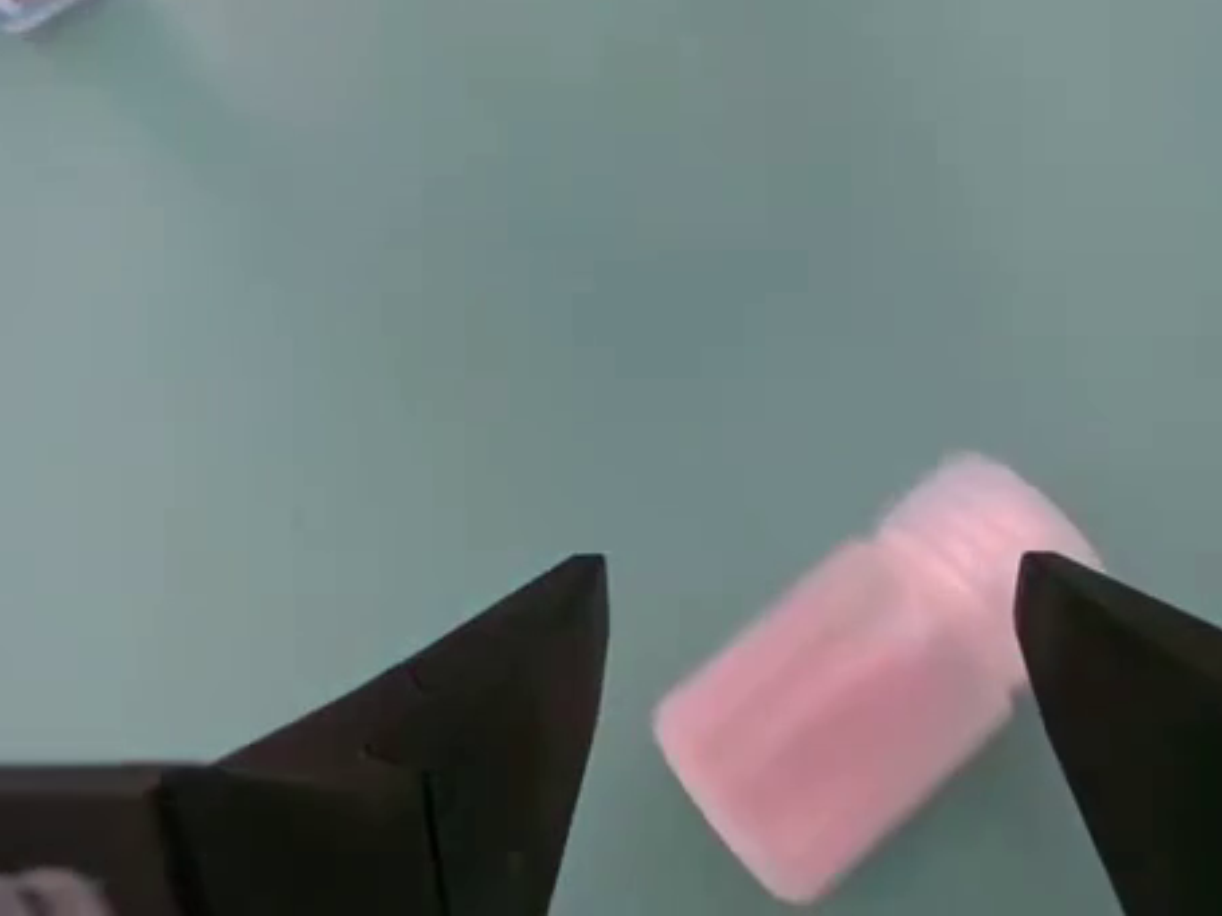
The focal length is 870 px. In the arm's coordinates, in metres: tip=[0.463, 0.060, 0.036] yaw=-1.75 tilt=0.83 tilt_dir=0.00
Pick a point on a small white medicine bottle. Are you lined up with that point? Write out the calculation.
Small white medicine bottle: pixel (863, 680)
Spot straight below the gripper: (823, 622)
Error right in the image ≈ 0.005 m
Error up in the image ≈ -0.008 m
Image right, in the arm's axes = (cos(yaw), sin(yaw)) = (cos(-1.75), sin(-1.75)) = (-0.178, -0.984)
Image up, in the arm's axes = (-sin(yaw), cos(yaw)) = (0.984, -0.178)
Move = error right * image right + error up * image up = 0.005 * (-0.178, -0.984) + (-0.008) * (0.984, -0.178) = (-0.009, -0.003) m
Target = tip + move = (0.463, 0.060) + (-0.009, -0.003) = (0.454, 0.057) m
Length of the move = sqrt((-0.009)^2 + (-0.003)^2) = 0.009 m
Lined up (within 0.02 m)? 0.009 < 0.02, so yes
